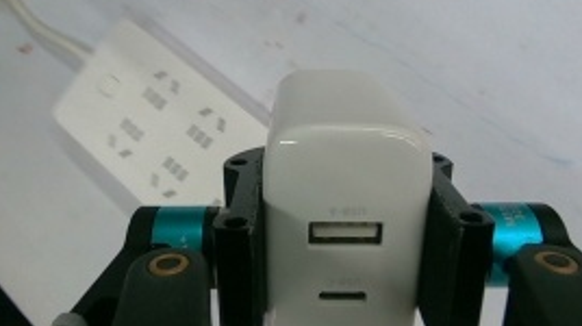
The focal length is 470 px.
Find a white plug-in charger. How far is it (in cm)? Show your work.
Position in the image: (346, 164)
Edges: (268, 216), (424, 216)
Size in pixels = 424 - 268 = 156 px
True size ≈ 2.9 cm
Depth = focal length · true size / size in pixels = 470 · 2.9 / 156 = 8.7 cm
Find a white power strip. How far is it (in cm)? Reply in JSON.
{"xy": [157, 127], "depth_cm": 30.0}
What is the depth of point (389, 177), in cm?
8.5
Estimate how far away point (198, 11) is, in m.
0.336
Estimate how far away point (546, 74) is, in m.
0.270
